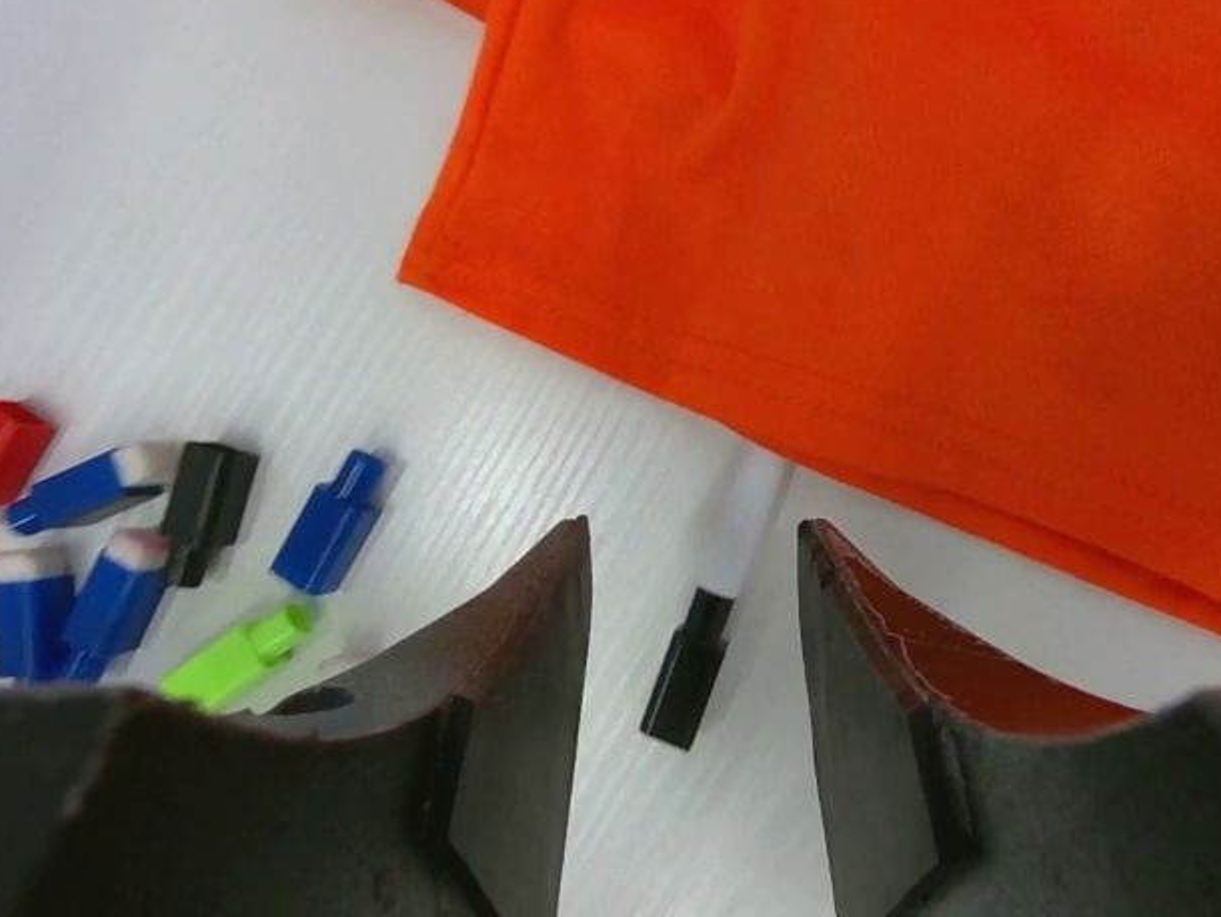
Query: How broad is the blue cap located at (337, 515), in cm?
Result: roughly 1.5 centimetres
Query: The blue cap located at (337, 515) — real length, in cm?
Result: roughly 3.4 centimetres
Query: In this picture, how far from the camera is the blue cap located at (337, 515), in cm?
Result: roughly 19.3 centimetres
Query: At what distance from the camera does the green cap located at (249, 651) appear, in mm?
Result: roughly 194 millimetres
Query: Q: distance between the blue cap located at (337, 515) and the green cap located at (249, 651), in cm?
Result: roughly 3.7 centimetres
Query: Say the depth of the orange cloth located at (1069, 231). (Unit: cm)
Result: roughly 17.0 centimetres
